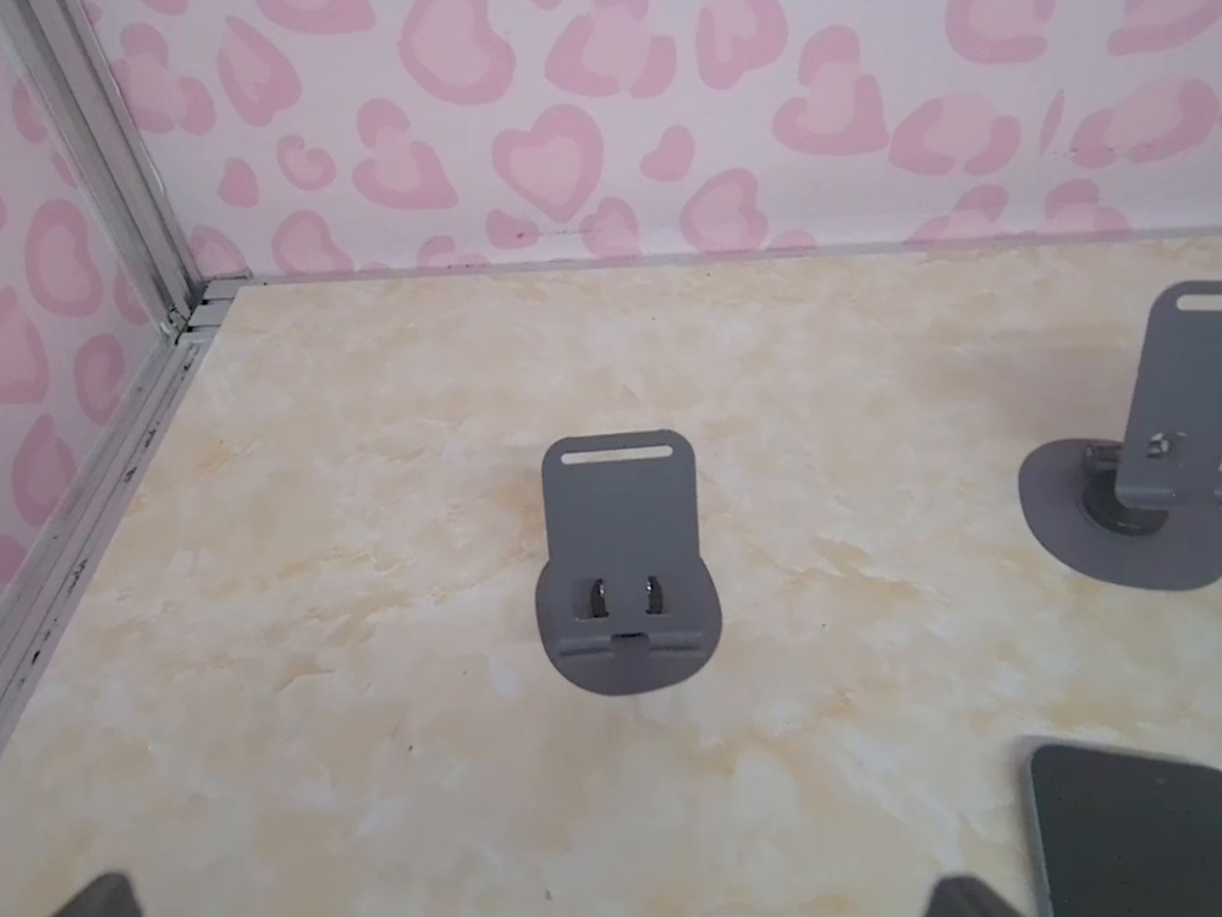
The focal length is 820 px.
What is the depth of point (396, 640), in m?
0.381
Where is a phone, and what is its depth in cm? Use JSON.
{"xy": [1165, 910], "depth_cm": 26.9}
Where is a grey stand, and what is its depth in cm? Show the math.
Location: (627, 604)
Opposite edges: (541, 572), (699, 555)
Size in pixels = √((699 - 541)² + (572 - 555)²) = 159 px
Physical size ≈ 6.1 cm
Distance = focal length · physical size / size in pixels = 820 · 6.1 / 159 = 31.5 cm
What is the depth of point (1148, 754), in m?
0.308
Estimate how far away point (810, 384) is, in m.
0.458
